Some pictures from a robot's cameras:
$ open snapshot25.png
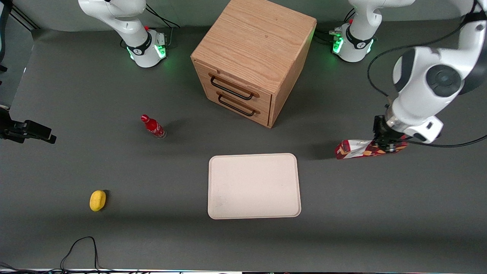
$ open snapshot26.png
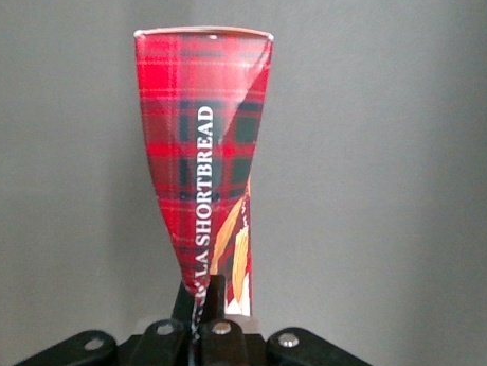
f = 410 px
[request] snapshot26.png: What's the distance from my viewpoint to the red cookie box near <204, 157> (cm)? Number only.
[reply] 11.7
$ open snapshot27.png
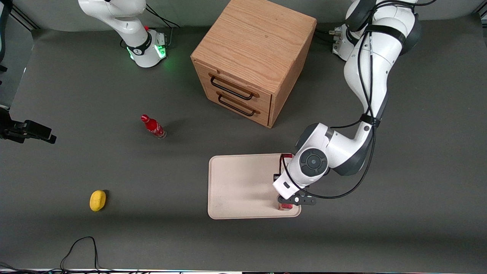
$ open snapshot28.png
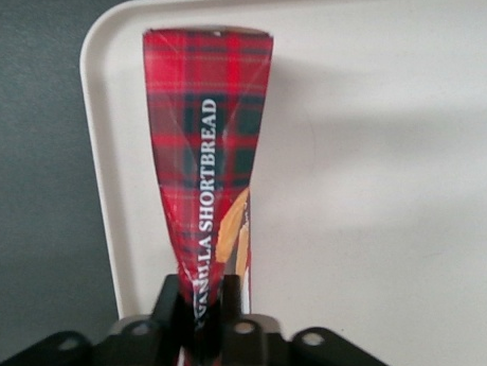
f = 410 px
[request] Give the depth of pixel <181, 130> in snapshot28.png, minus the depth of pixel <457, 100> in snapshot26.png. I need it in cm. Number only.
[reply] -30.5
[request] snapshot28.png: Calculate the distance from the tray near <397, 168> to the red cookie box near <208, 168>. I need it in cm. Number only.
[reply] 16.1
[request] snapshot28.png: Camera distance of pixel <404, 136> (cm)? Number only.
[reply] 24.1
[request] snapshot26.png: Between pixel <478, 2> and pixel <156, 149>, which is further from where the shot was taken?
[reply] pixel <478, 2>
